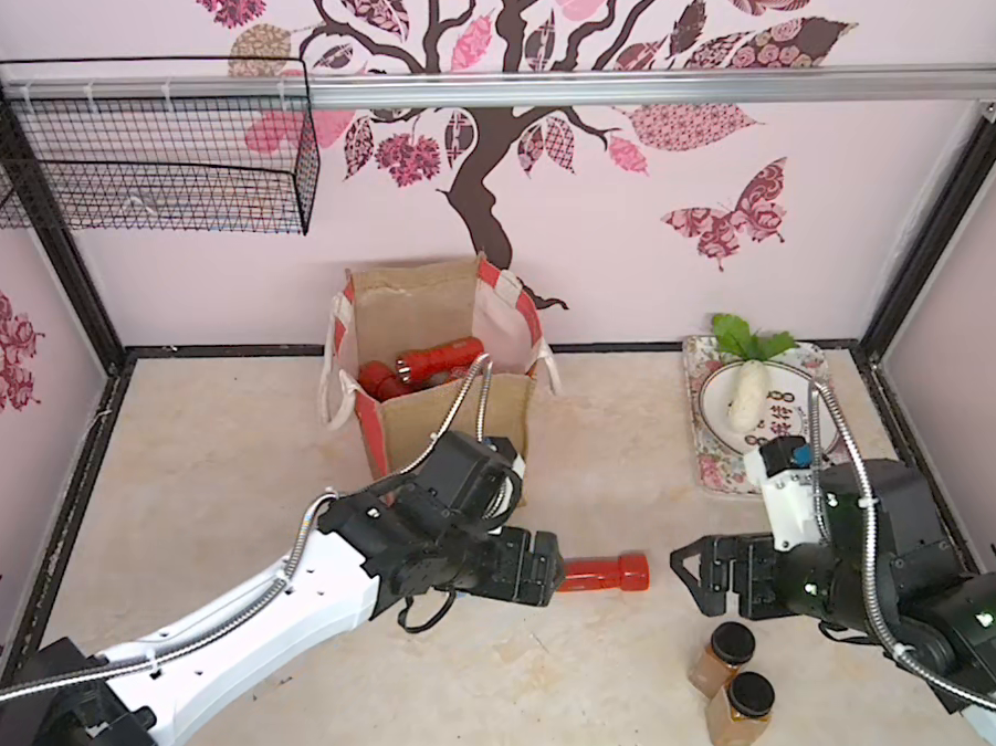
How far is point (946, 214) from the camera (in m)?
1.069
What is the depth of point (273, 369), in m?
1.219
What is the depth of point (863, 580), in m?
0.531
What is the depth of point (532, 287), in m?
1.221
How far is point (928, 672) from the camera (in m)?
0.485
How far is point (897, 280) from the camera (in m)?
1.176
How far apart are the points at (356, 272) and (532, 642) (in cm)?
49.5
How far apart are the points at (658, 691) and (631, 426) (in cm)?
39.1
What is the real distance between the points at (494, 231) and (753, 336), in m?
0.419
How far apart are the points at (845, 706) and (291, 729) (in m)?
0.613
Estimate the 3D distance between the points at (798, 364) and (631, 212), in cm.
35.6
